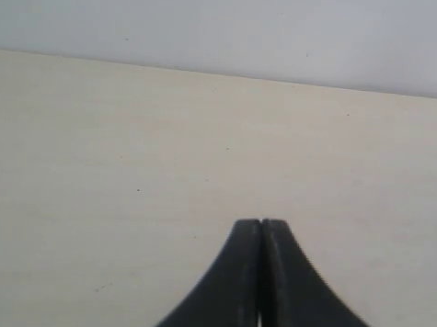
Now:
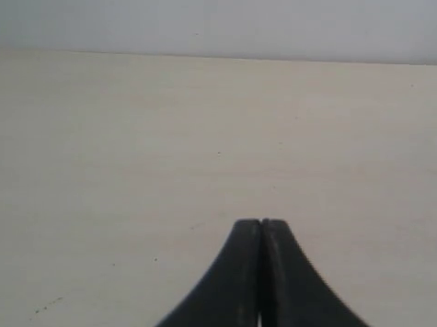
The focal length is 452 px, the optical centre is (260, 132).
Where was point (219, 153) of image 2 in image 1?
[137, 190]
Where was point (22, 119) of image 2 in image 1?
out of view
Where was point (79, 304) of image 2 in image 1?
out of view
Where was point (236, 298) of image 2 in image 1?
on the gripper
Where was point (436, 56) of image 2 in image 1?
[373, 83]
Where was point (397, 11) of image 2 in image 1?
[340, 36]
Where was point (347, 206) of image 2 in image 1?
hidden
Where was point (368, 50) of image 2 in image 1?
[307, 72]
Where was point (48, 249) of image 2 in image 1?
out of view
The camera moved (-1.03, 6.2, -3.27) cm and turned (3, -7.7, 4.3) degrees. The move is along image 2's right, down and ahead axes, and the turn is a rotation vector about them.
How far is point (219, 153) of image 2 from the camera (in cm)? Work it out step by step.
Same point in image 1: (137, 190)
Lens distortion: small
Without the rotation = (137, 190) rotated by (-3, 7.7, -4.3) degrees = (205, 219)
Parallax in y = 219 - 153 = 66 px
Pixels from centre = 219 - 132 = 87 px
Depth = (focal length * move down - pixels from centre * move ahead) / parallax = (452 * 6.2 - 87 * (-3.27)) / 66 = (2802.4 - (-284.49)) / 66 = 3086.89 / 66 = 46.8 cm
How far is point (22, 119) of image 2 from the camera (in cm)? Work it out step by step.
Same point in image 1: out of view, so can't triangulate
Estimated depth ~ 49.9 cm
